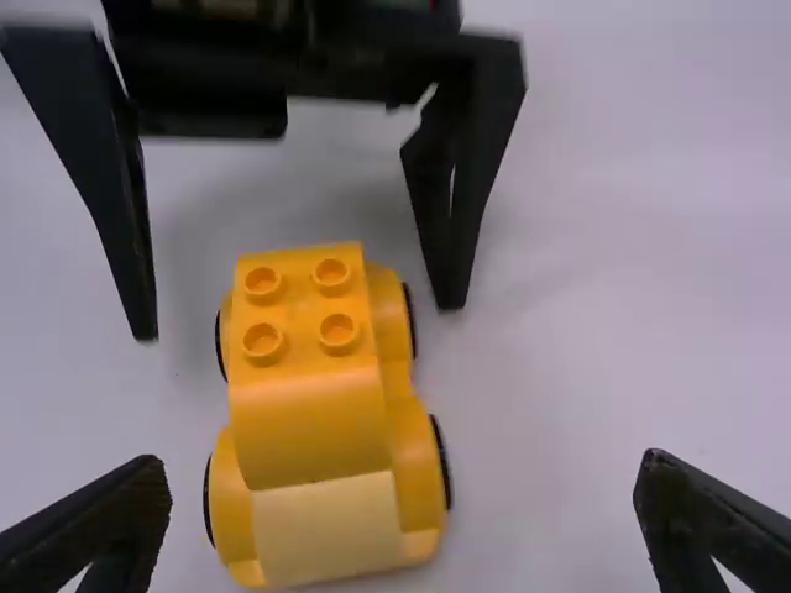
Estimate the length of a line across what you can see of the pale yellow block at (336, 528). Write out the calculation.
Actual size ≈ 3.3 cm
Edges: (256, 541), (399, 518)
Apparent size = √((399 − 256)² + (541 − 518)²) = 145 px
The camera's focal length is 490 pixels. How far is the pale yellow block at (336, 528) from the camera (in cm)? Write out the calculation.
Distance from the camera = focal length × actual size ÷ apparent size = 490 × 3.3 ÷ 145 = 11.2 cm
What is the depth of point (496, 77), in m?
0.151
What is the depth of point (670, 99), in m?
0.270
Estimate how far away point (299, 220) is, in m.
0.214
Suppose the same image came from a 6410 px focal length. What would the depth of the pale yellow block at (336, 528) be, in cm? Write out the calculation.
Distance from the camera = focal length × actual size ÷ apparent size = 6410 × 3.3 ÷ 145 = 145.9 cm
